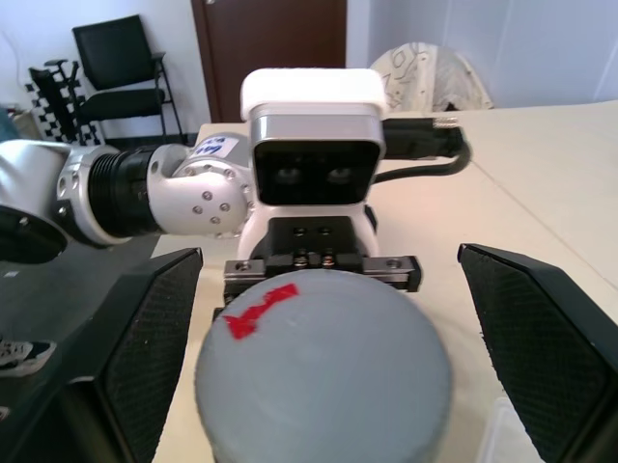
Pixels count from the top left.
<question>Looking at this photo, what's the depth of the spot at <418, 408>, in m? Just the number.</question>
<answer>0.067</answer>
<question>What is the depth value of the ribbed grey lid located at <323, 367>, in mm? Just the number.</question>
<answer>69</answer>
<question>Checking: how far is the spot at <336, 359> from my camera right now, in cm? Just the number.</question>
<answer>7.0</answer>
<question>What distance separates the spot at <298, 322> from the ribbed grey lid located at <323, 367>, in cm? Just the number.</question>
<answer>1.0</answer>
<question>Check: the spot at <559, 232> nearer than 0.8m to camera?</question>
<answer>Yep.</answer>
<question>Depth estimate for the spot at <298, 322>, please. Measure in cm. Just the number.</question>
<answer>7.5</answer>
